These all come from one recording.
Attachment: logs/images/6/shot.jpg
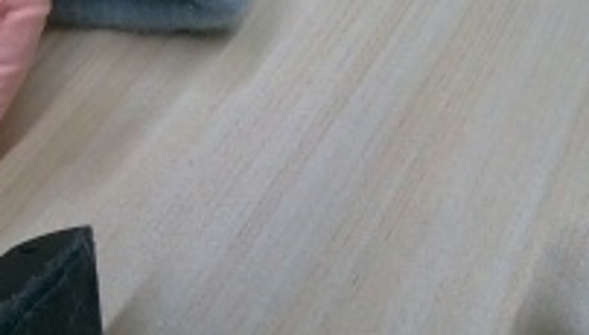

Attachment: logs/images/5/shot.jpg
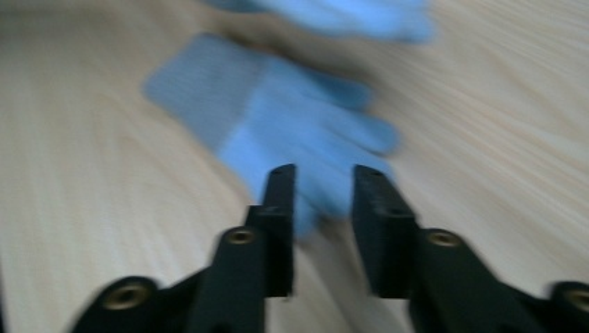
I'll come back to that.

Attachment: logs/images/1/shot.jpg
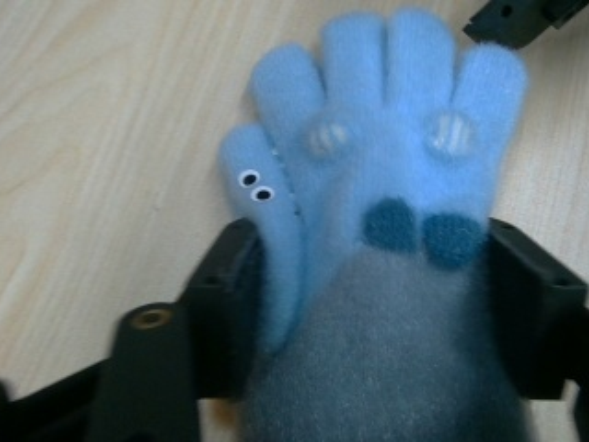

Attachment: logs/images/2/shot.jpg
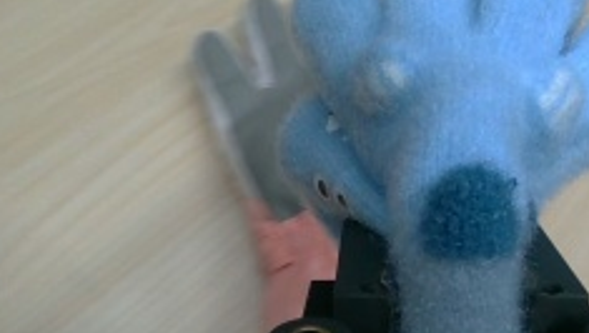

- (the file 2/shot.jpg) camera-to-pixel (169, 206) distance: 27.1 centimeters.
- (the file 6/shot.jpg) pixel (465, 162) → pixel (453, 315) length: 3.1 centimeters.
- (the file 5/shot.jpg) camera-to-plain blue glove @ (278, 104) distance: 15.7 centimeters.
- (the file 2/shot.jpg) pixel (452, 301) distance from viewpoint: 7.5 centimeters.
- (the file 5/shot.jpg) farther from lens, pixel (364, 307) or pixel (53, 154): Pixel (53, 154).
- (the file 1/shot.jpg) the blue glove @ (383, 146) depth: 8.7 centimeters.
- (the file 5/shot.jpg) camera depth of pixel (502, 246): 11.4 centimeters.
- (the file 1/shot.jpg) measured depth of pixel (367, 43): 10.0 centimeters.
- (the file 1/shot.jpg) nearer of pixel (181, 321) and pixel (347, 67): Pixel (181, 321).
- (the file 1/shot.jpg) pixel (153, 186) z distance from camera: 12.2 centimeters.
